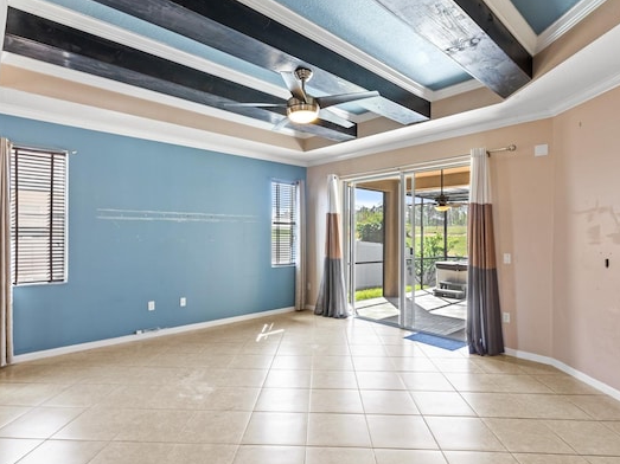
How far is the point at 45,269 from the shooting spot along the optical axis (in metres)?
4.02

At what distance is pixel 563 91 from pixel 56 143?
5411 millimetres

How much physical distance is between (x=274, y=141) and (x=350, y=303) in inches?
120

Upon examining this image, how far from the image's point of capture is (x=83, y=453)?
89.0 inches

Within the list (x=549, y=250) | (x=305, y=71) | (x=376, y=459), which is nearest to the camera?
(x=376, y=459)

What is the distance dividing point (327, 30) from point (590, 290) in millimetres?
3369

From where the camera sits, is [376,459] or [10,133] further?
[10,133]

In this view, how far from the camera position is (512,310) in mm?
3863

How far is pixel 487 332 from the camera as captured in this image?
153 inches

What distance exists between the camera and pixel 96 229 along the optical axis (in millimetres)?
4331

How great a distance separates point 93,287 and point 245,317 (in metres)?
2.20

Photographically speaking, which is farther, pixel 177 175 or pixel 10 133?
pixel 177 175

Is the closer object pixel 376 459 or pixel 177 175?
pixel 376 459

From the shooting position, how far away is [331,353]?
4.03 m

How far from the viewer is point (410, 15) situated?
2177 millimetres

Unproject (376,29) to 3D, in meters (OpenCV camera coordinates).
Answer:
(0.55, -1.66, 2.75)

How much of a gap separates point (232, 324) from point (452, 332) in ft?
10.8

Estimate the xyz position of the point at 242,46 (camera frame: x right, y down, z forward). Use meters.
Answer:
(-0.50, -1.39, 2.57)

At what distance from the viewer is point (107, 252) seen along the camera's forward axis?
442 cm

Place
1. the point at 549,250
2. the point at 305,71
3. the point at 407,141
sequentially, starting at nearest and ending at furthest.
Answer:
the point at 305,71 < the point at 549,250 < the point at 407,141

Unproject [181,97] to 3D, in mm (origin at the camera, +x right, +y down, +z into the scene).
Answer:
(-1305, -1382, 3568)

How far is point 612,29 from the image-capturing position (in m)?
2.16

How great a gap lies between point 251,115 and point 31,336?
11.4ft
